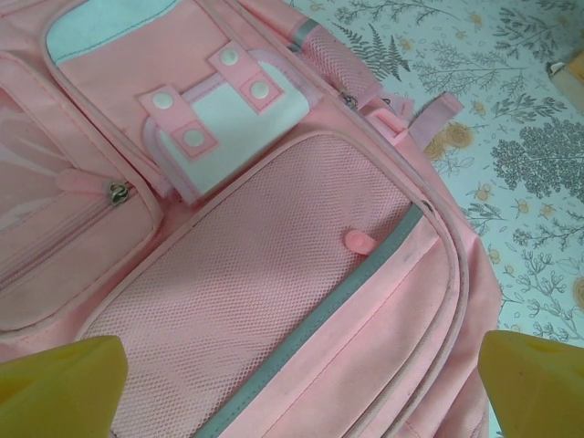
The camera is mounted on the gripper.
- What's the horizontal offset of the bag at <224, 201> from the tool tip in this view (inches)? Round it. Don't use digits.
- two inches to the left
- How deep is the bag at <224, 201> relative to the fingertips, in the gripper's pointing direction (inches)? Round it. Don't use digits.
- five inches
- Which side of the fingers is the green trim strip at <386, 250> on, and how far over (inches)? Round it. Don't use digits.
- two inches to the right
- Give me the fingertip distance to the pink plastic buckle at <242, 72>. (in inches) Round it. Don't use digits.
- nine inches
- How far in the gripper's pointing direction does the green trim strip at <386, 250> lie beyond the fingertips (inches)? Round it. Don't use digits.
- five inches
